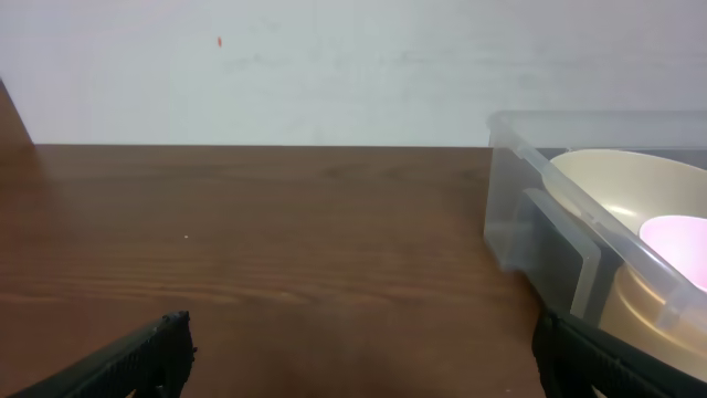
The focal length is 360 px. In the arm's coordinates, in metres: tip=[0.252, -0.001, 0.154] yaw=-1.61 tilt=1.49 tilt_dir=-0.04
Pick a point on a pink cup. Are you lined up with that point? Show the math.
Pink cup: at (674, 233)
Going straight down, the gripper lands: below the picture
Offset right in the picture ≈ 0.183 m
Offset up in the picture ≈ 0.100 m
Picture right, in the arm's axes = (cos(yaw), sin(yaw)) = (cos(-1.61), sin(-1.61)) = (-0.039, -0.999)
Picture up, in the arm's axes = (-sin(yaw), cos(yaw)) = (0.999, -0.039)
Move = offset right × picture right + offset up × picture up = 0.183 × (-0.039, -0.999) + 0.100 × (0.999, -0.039) = (0.093, -0.187) m
Target = tip + move = (0.252, -0.001) + (0.093, -0.187) = (0.345, -0.188) m
Length of the move = √(0.093² + (-0.187)²) = 0.209 m
Lined up (within 0.02 m)? 0.209 ≥ 0.02, so no
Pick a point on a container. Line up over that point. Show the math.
Container: at (560, 237)
Going straight down, the gripper lands: below the picture
Offset right in the picture ≈ 0.155 m
Offset up in the picture ≈ 0.149 m
Picture right, in the arm's axes = (cos(yaw), sin(yaw)) = (cos(-1.61), sin(-1.61)) = (-0.039, -0.999)
Picture up, in the arm's axes = (-sin(yaw), cos(yaw)) = (0.999, -0.039)
Move = offset right × picture right + offset up × picture up = 0.155 × (-0.039, -0.999) + 0.149 × (0.999, -0.039) = (0.143, -0.161) m
Target = tip + move = (0.252, -0.001) + (0.143, -0.161) = (0.395, -0.162) m
Length of the move = √(0.143² + (-0.161)²) = 0.215 m
Already lined up (within 0.02 m)? 0.215 ≥ 0.02, so no
